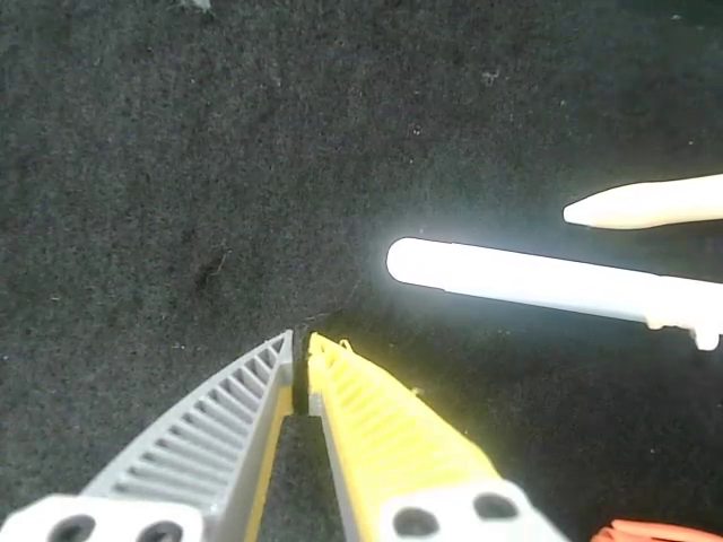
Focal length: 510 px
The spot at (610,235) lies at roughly 0.14m from the camera.
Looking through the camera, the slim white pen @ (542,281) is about 0.13m away.
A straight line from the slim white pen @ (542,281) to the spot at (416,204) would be 0.04m long.
